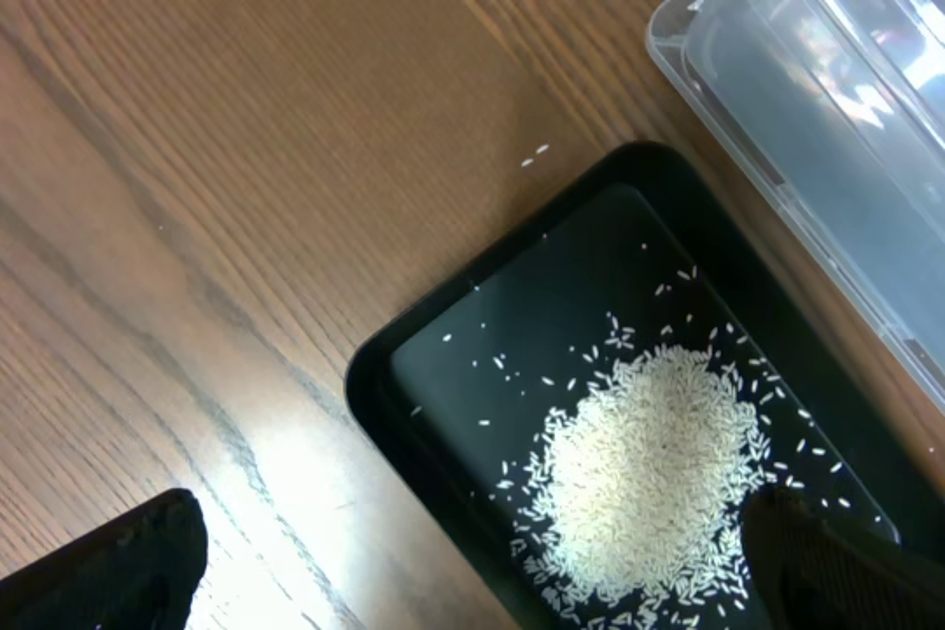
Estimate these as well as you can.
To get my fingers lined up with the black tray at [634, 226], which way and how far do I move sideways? 3.3 in right.
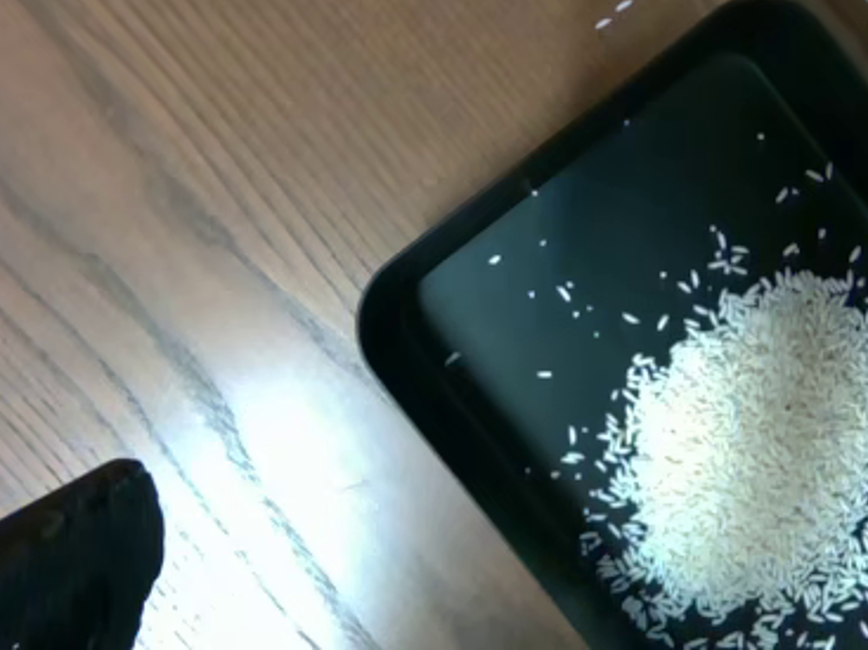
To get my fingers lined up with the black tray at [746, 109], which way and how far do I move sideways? 3.4 in right.
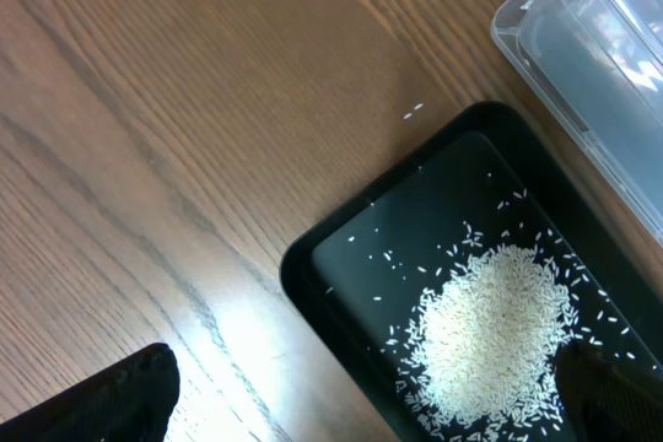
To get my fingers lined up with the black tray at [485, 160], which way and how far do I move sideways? 3.5 in right.
